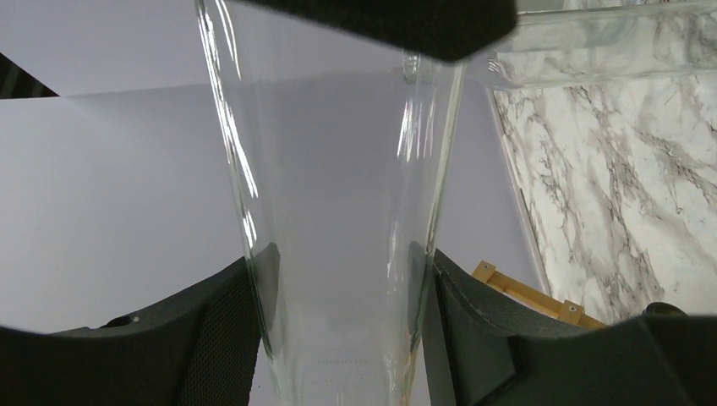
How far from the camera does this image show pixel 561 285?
0.58 metres

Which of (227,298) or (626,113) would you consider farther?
(626,113)

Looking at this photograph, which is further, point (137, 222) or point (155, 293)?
point (137, 222)

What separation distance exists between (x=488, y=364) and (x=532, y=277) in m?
0.67

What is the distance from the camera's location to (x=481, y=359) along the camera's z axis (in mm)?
66

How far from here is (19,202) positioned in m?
0.69

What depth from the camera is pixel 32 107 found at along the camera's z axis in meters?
0.78

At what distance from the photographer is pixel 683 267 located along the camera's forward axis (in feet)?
1.17

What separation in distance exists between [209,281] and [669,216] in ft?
1.45

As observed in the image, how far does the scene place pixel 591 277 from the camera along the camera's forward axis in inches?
19.69

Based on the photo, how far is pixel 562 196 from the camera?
54.8cm

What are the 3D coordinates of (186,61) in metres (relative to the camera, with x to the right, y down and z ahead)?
(-0.359, -0.299, 0.744)

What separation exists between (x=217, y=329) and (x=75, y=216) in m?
0.79

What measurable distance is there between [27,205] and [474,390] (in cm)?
90.8

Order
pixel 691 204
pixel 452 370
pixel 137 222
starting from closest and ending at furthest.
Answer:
pixel 452 370 → pixel 691 204 → pixel 137 222

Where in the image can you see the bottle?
(338, 212)

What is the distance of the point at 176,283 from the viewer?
0.65 m

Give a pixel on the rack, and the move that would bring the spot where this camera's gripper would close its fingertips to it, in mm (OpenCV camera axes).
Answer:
(528, 292), offset (206, 83, 287)

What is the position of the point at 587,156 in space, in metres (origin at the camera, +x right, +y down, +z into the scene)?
(0.300, -0.067, 0.483)
